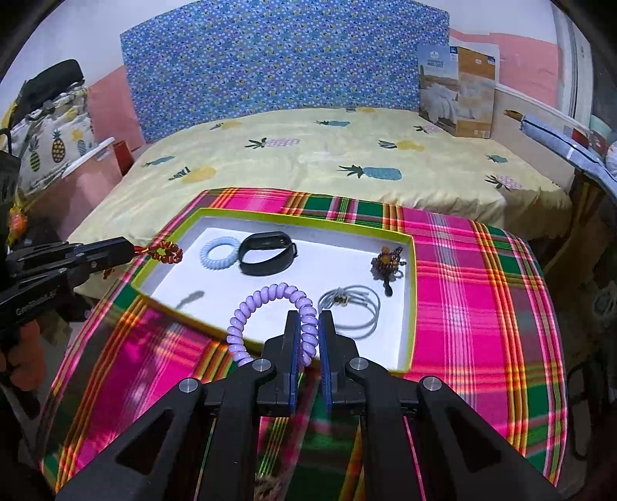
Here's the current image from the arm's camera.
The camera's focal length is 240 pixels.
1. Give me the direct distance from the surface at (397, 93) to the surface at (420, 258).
1.382 m
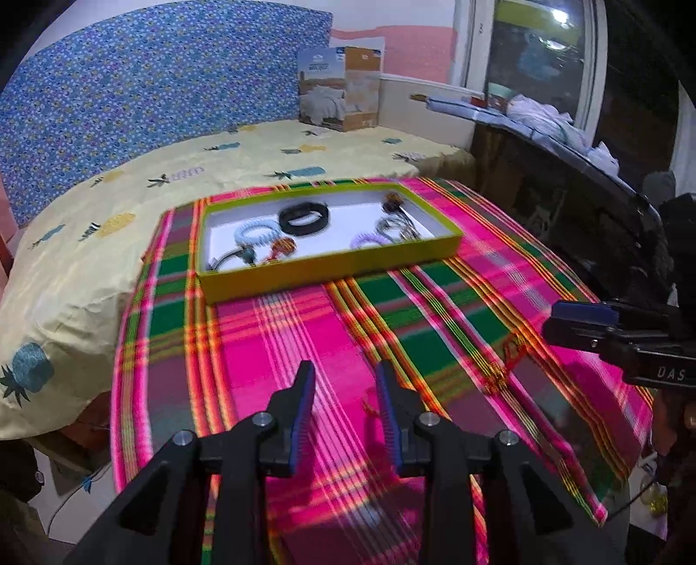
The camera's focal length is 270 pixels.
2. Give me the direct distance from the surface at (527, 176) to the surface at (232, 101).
1.580 m
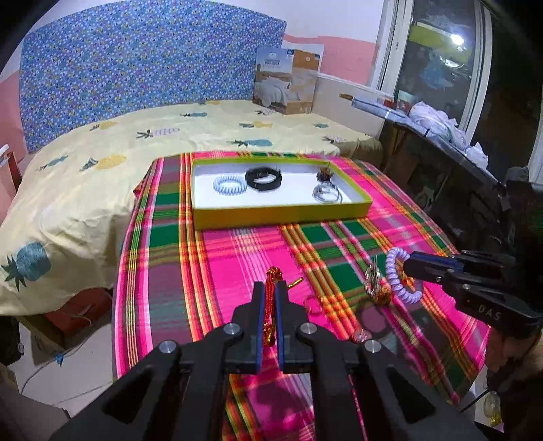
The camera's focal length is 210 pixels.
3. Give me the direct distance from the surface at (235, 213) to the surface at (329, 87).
1.555 m
